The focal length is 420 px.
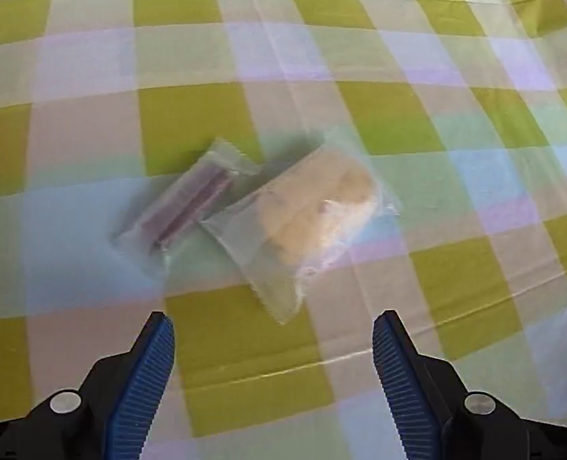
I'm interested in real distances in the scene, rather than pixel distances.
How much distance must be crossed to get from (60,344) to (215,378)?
0.202ft

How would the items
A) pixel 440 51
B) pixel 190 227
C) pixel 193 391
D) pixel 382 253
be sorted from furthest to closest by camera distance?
1. pixel 440 51
2. pixel 382 253
3. pixel 190 227
4. pixel 193 391

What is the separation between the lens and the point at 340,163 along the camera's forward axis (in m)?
0.19

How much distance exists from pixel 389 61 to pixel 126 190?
0.634 feet

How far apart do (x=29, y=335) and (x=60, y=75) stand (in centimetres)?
14.0

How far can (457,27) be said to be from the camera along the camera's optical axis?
306mm

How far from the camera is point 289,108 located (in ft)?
0.73

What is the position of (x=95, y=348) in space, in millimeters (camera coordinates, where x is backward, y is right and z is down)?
(-145, -71, 46)

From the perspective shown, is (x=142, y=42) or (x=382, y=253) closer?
(x=382, y=253)

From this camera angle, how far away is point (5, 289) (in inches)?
5.69

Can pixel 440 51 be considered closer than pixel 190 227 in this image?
No

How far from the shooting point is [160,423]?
14.0 cm

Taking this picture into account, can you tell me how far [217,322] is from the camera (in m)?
0.16

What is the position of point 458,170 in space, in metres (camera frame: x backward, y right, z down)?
(-0.234, 0.104, -0.034)

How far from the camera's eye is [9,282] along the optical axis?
146 mm

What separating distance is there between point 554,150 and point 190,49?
27.1 cm

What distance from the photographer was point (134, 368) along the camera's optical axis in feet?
0.29

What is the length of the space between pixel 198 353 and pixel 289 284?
0.04m

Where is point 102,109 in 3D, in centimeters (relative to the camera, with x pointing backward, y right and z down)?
(-19.4, -9.1, -6.0)

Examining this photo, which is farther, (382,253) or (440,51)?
(440,51)

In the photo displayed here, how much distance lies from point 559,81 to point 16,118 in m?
0.42

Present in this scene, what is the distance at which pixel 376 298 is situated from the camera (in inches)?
7.24

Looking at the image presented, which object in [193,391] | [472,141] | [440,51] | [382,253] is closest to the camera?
[193,391]
